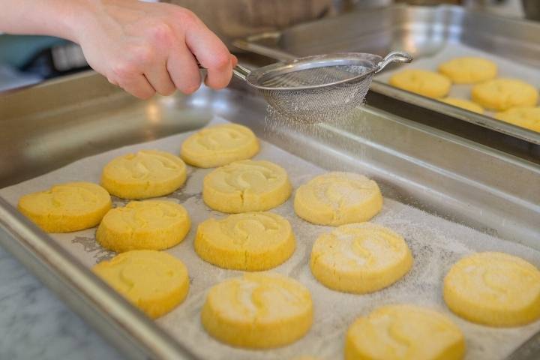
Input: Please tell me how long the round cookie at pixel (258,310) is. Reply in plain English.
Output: About 5.9 centimetres.
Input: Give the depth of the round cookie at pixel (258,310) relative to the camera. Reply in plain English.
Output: Somewhere near 52.7 centimetres.
